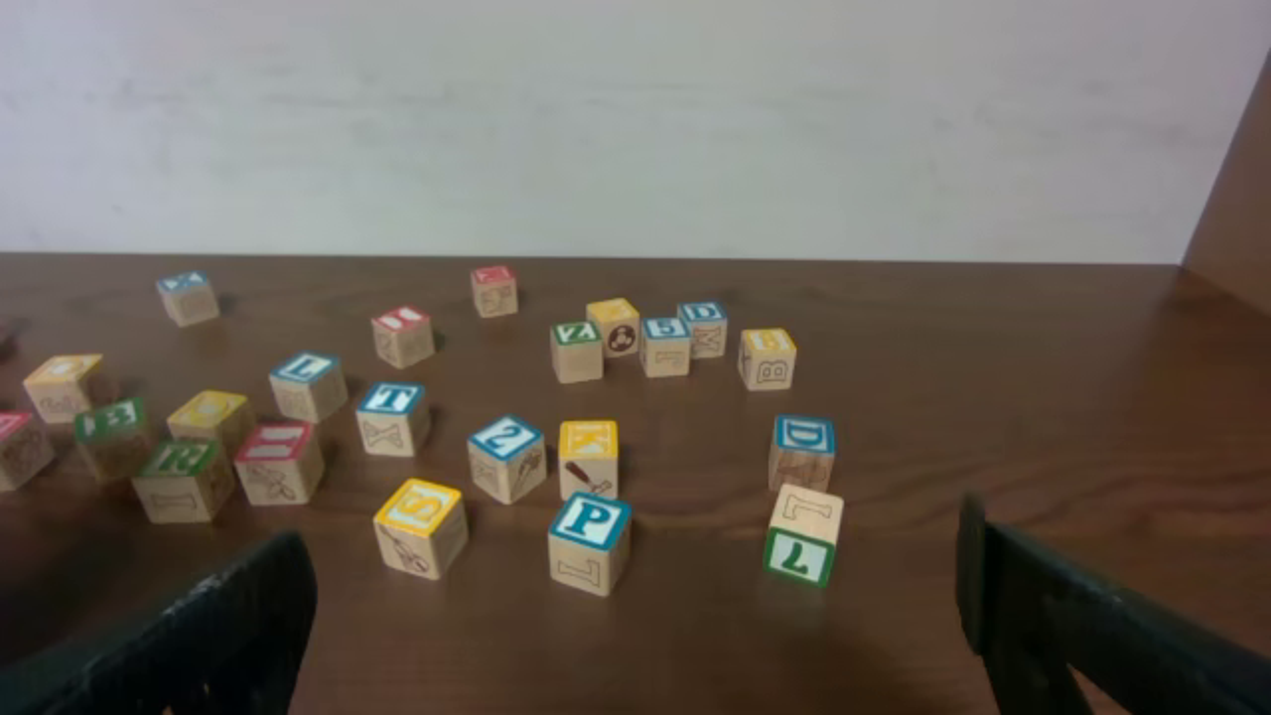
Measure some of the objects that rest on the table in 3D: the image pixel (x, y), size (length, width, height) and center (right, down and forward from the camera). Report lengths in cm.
wooden alphabet block: [588, 539], [3.2, 3.0, 3.3], [-2.0, 8.8, 29.9] cm
wooden alphabet block: [422, 531], [3.2, 2.9, 3.3], [-9.9, 8.2, 30.3] cm
wooden alphabet block: [805, 523], [3.0, 2.8, 3.2], [7.9, 8.6, 30.8] cm
wooden alphabet block: [507, 459], [3.0, 3.0, 3.3], [-6.8, 5.8, 34.5] cm

